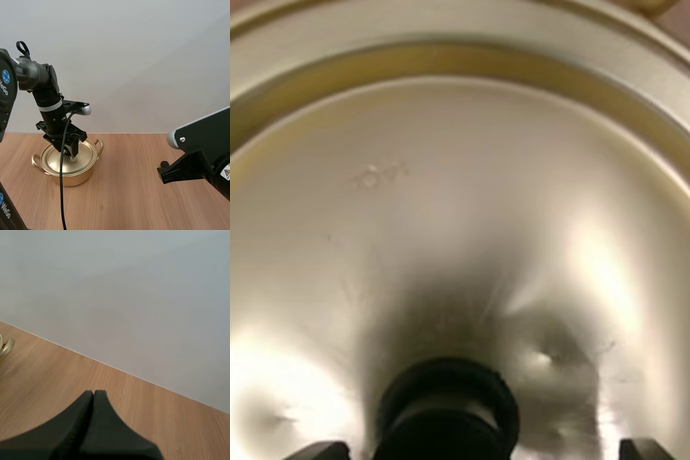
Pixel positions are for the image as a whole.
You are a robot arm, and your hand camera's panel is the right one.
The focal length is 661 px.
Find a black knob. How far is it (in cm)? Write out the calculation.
Pixel: (445, 452)
Edges: (380, 439), (509, 458)
Size in pixels = √((509 − 380)² + (458 − 439)²) = 130 px
Physical size ≈ 2.2 cm
Distance from the camera = focal length × physical size ÷ size in pixels = 661 × 2.2 ÷ 130 = 11.2 cm
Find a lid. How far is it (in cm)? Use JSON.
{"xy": [513, 215], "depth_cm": 13.3}
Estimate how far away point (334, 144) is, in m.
0.128
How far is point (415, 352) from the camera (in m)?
0.134
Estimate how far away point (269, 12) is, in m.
0.119
